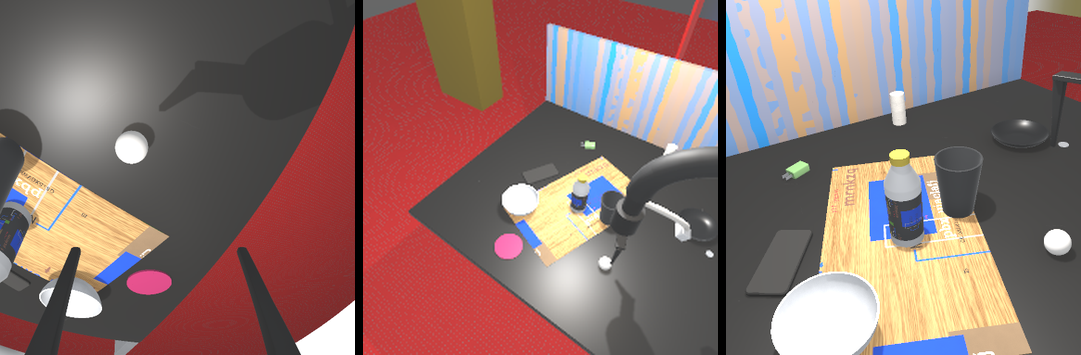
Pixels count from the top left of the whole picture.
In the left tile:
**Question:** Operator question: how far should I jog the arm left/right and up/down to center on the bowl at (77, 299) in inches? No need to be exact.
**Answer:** left by 7, down by 14

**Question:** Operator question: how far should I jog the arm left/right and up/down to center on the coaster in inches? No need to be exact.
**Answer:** left by 0, down by 12

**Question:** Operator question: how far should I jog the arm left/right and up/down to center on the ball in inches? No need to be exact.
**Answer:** left by 1, up by 1

